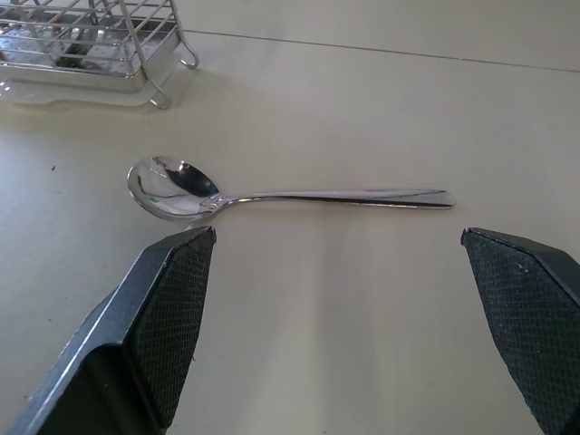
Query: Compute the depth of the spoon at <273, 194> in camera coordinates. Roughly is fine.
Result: 19 cm
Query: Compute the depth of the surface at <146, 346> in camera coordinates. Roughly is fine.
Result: 6 cm
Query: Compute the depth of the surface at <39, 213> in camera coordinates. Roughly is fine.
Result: 19 cm
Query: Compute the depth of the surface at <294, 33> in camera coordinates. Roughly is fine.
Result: 31 cm
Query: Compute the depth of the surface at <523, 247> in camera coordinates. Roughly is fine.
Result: 8 cm
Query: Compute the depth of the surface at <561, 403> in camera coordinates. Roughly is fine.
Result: 6 cm
